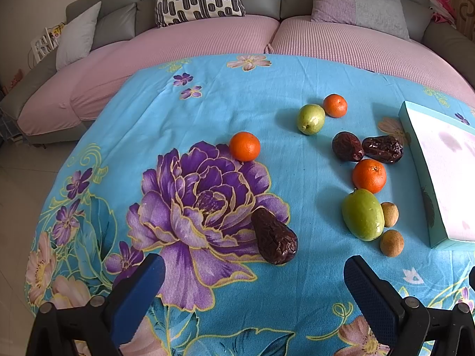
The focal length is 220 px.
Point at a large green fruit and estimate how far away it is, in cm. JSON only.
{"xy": [362, 214], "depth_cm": 17.4}
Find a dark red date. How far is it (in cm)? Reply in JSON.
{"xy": [274, 236], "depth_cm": 17.0}
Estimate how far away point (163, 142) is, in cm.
26.6
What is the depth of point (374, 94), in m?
0.310
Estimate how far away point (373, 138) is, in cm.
22.9
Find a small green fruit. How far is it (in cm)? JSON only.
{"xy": [310, 118], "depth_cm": 24.2}
